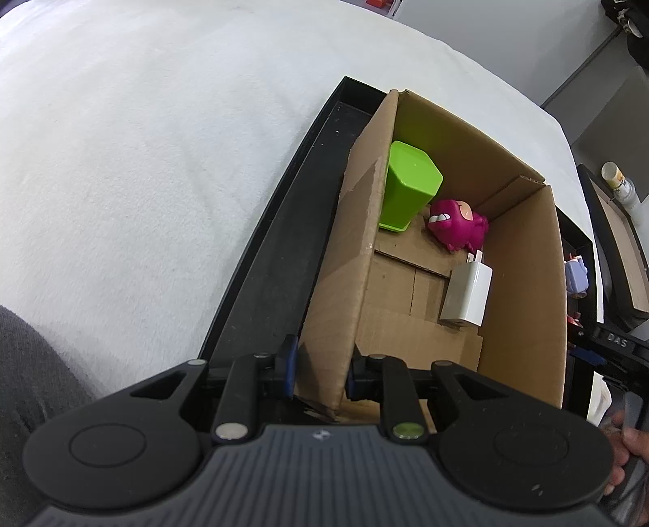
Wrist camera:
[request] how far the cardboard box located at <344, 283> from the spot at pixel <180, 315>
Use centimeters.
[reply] 11.7 centimeters.
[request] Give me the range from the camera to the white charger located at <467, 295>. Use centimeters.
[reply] 20.1 centimeters.
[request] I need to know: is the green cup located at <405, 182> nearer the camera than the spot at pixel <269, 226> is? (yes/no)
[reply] Yes.
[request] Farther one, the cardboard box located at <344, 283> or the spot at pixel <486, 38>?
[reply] The spot at pixel <486, 38>.
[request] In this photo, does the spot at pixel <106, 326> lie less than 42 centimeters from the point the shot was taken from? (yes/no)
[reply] Yes.
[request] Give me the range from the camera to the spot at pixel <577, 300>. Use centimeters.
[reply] 29.9 centimeters.
